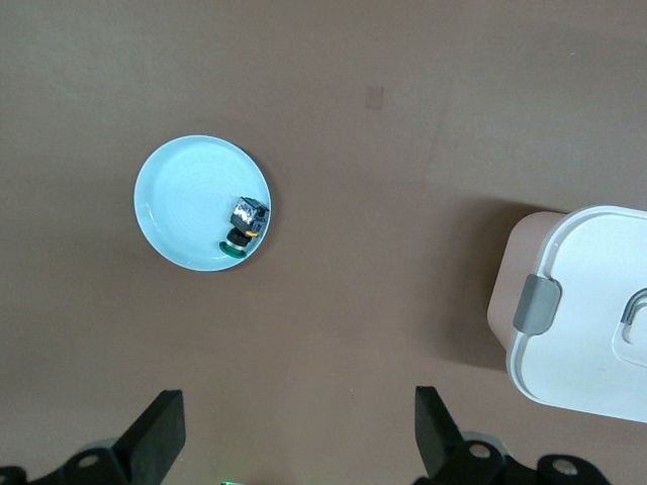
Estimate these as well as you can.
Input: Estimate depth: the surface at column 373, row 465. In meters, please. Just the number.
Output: 0.648
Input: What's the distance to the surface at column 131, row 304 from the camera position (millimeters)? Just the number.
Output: 582
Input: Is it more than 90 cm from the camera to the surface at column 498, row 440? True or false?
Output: False.
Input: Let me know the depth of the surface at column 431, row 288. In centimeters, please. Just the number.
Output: 57.8
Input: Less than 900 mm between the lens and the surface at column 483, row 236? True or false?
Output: True.
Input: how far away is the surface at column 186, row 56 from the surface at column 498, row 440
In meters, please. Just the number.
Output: 0.742
